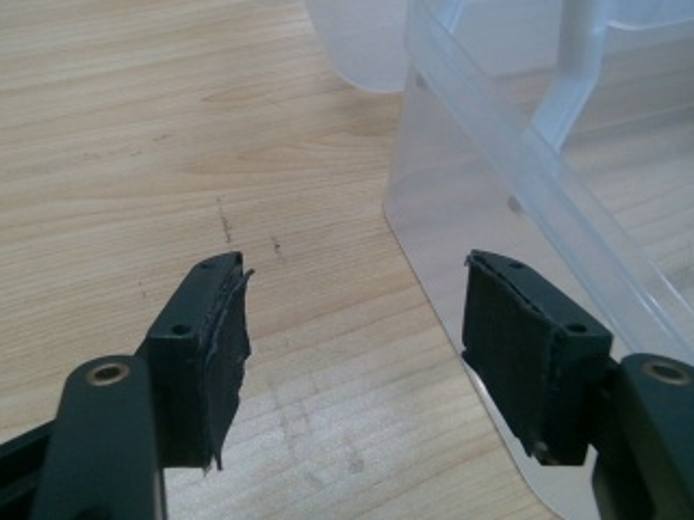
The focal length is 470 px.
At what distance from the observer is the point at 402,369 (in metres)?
0.19

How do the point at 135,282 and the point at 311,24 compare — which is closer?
the point at 135,282

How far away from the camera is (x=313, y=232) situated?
23.0 cm

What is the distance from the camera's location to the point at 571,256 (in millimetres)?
114

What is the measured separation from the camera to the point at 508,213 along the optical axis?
0.15 metres

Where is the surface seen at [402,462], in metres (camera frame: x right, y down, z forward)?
(0.020, 0.074, 0.174)

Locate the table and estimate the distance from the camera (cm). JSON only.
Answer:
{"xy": [85, 163], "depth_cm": 24.2}

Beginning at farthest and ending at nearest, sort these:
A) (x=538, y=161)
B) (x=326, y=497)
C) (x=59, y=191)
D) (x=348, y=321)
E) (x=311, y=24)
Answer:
(x=311, y=24) → (x=59, y=191) → (x=348, y=321) → (x=326, y=497) → (x=538, y=161)

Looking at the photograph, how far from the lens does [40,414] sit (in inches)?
6.69

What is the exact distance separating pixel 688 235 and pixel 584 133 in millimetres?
79

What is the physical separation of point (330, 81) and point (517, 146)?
0.651 ft

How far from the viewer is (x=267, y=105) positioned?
0.917 feet

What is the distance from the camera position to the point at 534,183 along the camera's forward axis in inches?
4.79

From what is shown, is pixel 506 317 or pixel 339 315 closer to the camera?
pixel 506 317

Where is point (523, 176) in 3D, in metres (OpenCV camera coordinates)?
(0.045, -0.022, 0.125)

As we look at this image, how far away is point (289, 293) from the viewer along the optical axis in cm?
21.0

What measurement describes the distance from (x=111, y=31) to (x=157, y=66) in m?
0.06

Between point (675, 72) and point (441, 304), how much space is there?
25.8 cm
